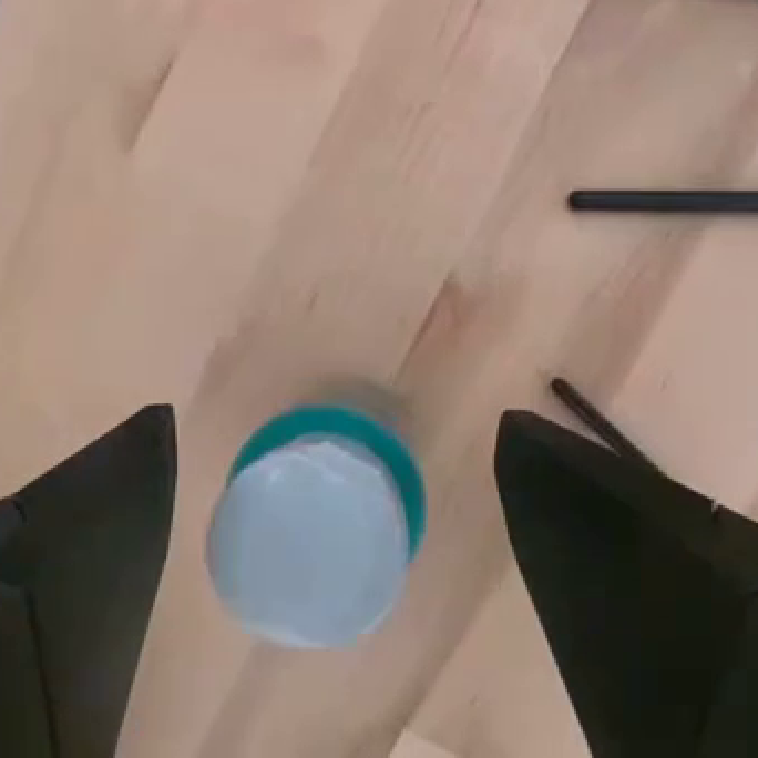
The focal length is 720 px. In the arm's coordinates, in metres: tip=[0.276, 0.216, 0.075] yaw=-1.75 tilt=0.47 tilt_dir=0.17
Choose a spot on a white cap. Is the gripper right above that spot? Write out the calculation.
White cap: at (315, 524)
Going straight down, the gripper lands at: (350, 484)
Gap right in the picture ≈ -0.003 m
Gap up in the picture ≈ -0.004 m
Picture right, in the arm's axes = (cos(yaw), sin(yaw)) = (cos(-1.75), sin(-1.75)) = (-0.178, -0.984)
Picture up, in the arm's axes = (-sin(yaw), cos(yaw)) = (0.984, -0.178)
Move = gap right * picture right + gap up * picture up = -0.003 * (-0.178, -0.984) + (-0.004) * (0.984, -0.178) = (-0.003, 0.004) m
Target = tip + move = (0.276, 0.216) + (-0.003, 0.004) = (0.273, 0.220) m
Length of the move = sqrt((-0.003)^2 + 0.004^2) = 0.005 m
Lined up (within 0.02 m)? 0.005 < 0.02, so yes
